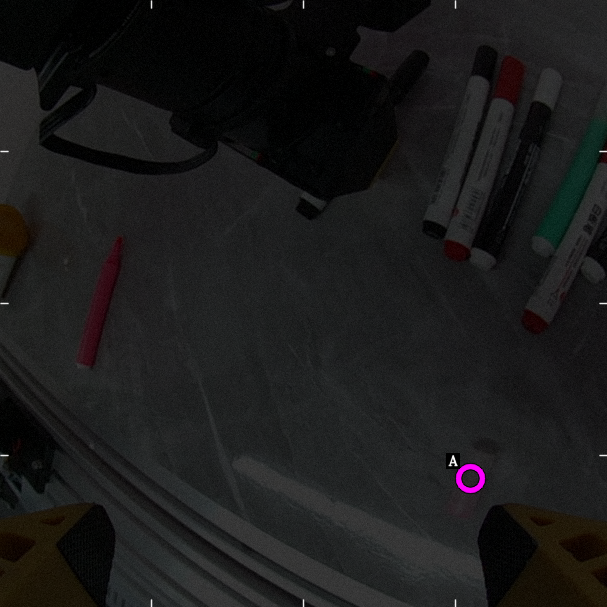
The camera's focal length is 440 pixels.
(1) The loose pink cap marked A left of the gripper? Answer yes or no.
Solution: no
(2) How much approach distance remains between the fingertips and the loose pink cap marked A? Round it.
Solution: 3 inches in the pointing direction.
